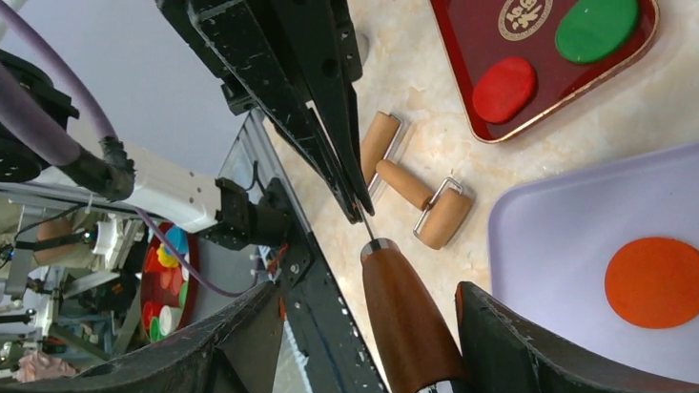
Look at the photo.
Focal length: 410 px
Query: For reaching the red tray at 472,23, does the red disc at 505,86 go up or down in the picture?
Result: up
Query: In the frame, is the red tray at 472,23 right or left of the jaws?
Result: right
Query: Will moving the gripper forward by 10in overshoot the red tray at 472,23 at the fingertips?
Result: No
Query: which way from the red disc at 505,86 are the jaws in the image, right or left?
Result: left
